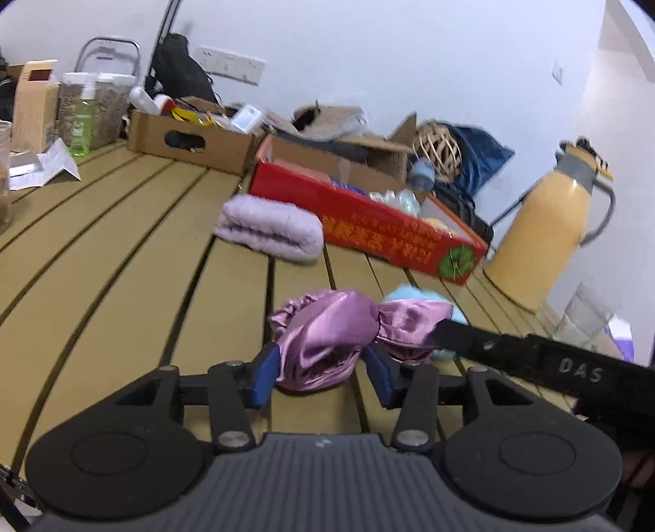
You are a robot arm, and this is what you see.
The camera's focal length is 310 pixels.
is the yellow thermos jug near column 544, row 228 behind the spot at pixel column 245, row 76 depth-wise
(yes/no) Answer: no
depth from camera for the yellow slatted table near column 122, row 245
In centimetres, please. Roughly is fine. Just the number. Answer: 21
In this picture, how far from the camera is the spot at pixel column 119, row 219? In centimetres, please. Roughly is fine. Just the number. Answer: 24
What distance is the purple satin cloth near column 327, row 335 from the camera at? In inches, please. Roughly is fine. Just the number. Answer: 6
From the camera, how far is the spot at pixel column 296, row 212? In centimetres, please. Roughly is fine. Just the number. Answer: 29
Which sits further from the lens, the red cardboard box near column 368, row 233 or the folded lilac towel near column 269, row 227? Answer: red cardboard box
